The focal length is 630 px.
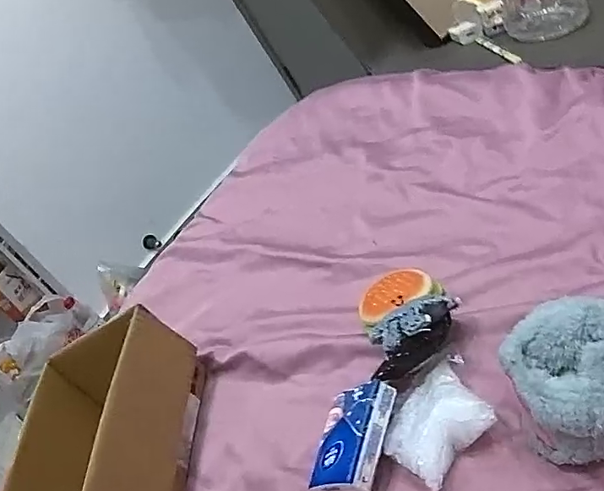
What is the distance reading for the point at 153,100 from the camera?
1.707 metres

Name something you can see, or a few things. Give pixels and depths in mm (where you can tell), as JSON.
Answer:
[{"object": "fluffy grey paw toy", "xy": [580, 382], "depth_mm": 287}, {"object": "burger plush", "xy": [403, 295]}, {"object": "blue tissue pack", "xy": [352, 441], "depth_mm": 366}, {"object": "clear plastic bag", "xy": [441, 424]}, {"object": "empty cardboard box", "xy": [103, 428], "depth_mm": 439}]

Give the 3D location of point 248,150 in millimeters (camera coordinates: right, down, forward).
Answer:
(-77, -134, 879)

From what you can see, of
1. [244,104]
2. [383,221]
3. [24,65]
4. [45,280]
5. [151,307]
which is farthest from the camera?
[244,104]

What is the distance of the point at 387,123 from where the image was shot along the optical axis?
0.705m

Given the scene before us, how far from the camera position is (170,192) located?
177.8cm

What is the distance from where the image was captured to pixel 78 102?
157.4 centimetres

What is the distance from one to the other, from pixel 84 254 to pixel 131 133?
34.2 centimetres

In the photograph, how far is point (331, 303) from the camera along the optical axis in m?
0.533

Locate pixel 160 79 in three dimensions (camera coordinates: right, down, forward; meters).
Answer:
(-0.407, -0.468, 1.704)

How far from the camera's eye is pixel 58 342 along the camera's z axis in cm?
163.4

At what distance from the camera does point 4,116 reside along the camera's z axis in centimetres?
146.1

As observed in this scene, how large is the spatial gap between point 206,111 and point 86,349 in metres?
1.330

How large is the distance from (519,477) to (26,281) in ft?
6.339

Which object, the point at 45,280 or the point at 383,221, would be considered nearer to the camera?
the point at 383,221

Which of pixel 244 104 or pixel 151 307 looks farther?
pixel 244 104

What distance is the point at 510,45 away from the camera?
2.576 feet

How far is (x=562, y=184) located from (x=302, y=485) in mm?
307
